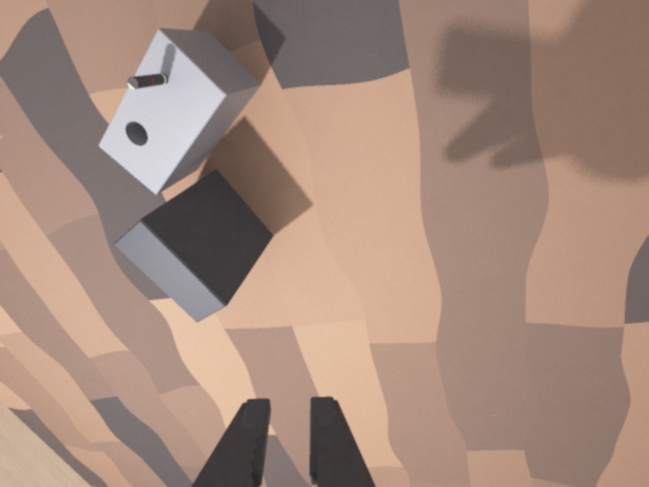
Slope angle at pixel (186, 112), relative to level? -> 0°.
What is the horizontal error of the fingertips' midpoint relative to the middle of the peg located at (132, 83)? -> 0.122 m.
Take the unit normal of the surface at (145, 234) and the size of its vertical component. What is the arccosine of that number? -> 1°.
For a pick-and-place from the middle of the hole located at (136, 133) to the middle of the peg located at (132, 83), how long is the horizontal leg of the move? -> 0.033 m.
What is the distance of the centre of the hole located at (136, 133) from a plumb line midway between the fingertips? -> 0.121 m.
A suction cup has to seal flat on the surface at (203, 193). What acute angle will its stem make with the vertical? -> 90°.
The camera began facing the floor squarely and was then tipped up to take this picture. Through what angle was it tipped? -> 32°.
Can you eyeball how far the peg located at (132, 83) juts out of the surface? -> 0.021 m.
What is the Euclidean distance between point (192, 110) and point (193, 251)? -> 0.068 m.
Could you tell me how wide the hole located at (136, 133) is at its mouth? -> 0.012 m.
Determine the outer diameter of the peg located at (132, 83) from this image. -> 0.005 m.
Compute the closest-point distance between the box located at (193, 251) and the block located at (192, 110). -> 0.007 m.
